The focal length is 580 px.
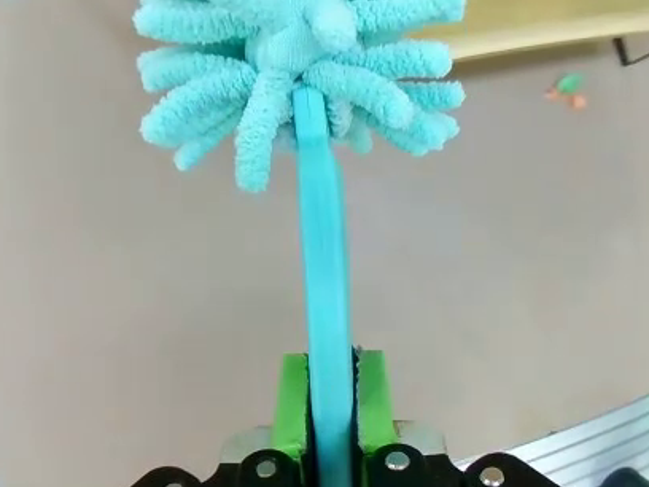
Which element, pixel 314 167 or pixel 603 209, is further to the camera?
pixel 603 209

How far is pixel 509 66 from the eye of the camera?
0.570m

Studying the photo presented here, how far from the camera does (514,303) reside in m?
0.580

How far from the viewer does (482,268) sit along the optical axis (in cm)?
57.6

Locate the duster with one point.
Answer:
(301, 8)

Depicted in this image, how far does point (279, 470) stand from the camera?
0.105 meters

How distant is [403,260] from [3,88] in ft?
1.495

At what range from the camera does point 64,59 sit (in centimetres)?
53.5

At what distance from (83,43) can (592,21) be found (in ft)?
1.583

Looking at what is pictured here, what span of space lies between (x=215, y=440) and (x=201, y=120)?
495 millimetres

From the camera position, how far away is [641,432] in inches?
29.73

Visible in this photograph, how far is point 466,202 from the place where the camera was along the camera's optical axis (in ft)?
1.877

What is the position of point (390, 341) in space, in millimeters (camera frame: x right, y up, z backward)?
(66, -98, -572)

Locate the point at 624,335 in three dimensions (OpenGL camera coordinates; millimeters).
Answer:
(341, -104, -592)

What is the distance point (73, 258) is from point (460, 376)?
1.357 ft

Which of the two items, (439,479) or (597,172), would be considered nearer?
(439,479)

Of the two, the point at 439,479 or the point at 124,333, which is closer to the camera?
the point at 439,479

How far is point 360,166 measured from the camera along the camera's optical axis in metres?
0.562
